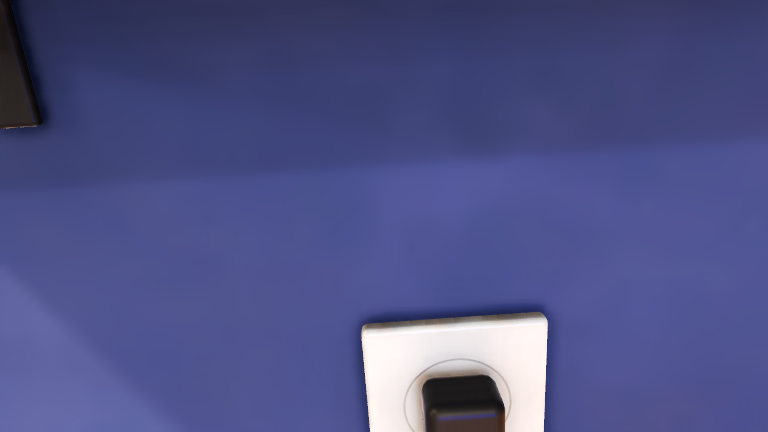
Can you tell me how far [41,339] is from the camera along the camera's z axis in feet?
0.71

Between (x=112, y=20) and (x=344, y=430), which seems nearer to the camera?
(x=112, y=20)

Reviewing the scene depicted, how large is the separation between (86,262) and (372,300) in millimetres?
126

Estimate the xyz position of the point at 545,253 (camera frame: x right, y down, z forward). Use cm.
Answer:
(7.1, 1.7, 20.8)

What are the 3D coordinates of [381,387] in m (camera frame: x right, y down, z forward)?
(-0.001, 0.079, 0.216)

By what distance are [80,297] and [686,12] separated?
27.8cm

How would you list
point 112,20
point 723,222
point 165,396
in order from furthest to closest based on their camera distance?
1. point 165,396
2. point 723,222
3. point 112,20

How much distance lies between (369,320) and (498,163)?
9.1cm

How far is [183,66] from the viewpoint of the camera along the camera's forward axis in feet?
0.60

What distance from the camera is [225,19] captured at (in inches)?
7.01

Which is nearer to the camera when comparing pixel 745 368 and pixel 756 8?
pixel 756 8

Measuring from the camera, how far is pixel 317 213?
0.20 metres

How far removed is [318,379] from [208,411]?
0.186ft

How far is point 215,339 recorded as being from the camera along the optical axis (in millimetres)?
217

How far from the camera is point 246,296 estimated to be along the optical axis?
211 millimetres

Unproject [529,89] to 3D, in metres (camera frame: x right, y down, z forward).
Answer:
(0.058, -0.050, 0.187)

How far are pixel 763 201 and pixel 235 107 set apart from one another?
227 millimetres

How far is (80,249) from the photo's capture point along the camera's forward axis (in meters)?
0.20

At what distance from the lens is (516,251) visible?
0.680ft

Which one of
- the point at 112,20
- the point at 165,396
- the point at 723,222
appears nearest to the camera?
the point at 112,20

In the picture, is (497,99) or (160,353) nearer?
(497,99)

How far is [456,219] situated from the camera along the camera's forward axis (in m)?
0.20

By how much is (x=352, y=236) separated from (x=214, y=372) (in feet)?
0.31
